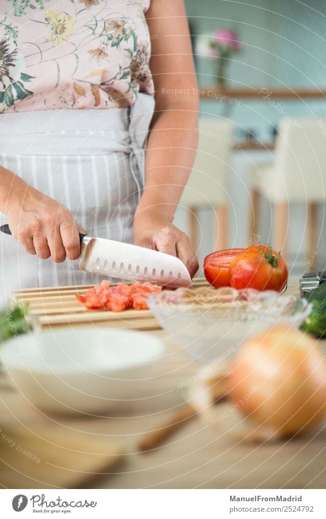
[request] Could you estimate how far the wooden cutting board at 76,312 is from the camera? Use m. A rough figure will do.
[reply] 1.12 m
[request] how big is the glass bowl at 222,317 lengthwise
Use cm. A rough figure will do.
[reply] 20 cm
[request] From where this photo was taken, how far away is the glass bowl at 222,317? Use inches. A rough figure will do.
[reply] 41 in
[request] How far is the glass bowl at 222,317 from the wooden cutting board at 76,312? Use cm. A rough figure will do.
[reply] 21 cm
